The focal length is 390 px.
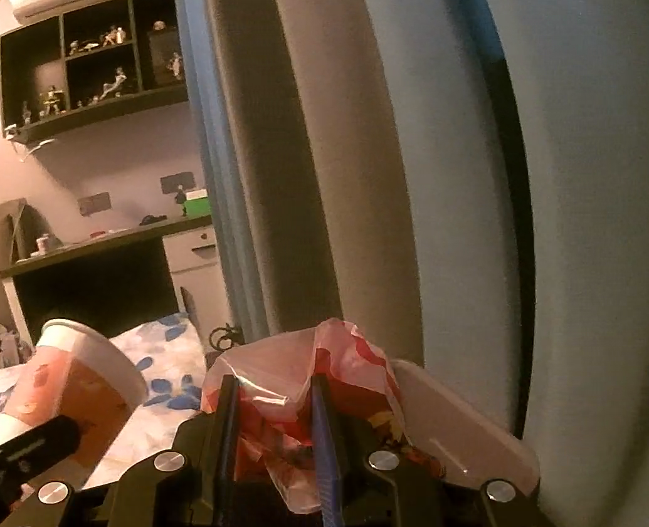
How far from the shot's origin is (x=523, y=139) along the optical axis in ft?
0.663

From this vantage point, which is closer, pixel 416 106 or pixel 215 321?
pixel 416 106

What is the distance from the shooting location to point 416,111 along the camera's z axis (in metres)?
0.282

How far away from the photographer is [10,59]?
1.302 meters

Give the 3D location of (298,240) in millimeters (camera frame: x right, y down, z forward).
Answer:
(-32, -29, 478)

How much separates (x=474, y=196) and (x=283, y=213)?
0.885ft

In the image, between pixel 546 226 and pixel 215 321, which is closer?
pixel 546 226

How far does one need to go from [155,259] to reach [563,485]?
1.546 meters

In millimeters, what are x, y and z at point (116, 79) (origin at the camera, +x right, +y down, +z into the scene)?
(-983, -941, 1562)

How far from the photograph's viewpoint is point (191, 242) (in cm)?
144.4

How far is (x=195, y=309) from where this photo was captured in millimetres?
1490

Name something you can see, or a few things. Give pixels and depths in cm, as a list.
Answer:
- wall shelf (88, 67): 148.1 cm
- cup (82, 386): 15.2 cm
- bin (471, 424): 28.7 cm

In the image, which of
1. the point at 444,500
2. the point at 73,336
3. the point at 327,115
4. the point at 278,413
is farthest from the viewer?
the point at 327,115

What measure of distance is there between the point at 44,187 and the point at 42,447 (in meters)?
2.105

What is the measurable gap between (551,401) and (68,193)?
2.167m

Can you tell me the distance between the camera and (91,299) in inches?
60.62

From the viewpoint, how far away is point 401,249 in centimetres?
37.4

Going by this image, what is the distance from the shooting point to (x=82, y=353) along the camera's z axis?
0.525 feet
